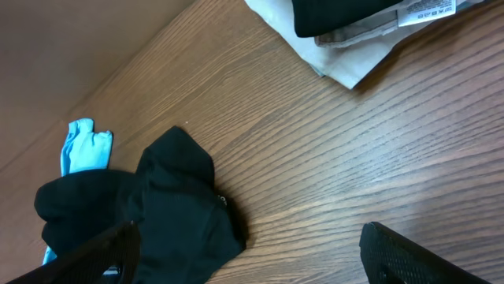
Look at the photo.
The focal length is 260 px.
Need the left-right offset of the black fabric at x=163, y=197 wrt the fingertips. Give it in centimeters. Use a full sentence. Compared with the fingertips, the black fabric at x=163, y=197 sits off to the side by 11.9 centimetres to the left.
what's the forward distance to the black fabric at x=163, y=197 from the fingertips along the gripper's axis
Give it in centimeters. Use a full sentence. For the fingertips to be even with the black fabric at x=163, y=197, the arm must advance 21.1 centimetres.
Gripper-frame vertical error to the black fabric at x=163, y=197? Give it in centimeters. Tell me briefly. The gripper should go 14.3 centimetres down.
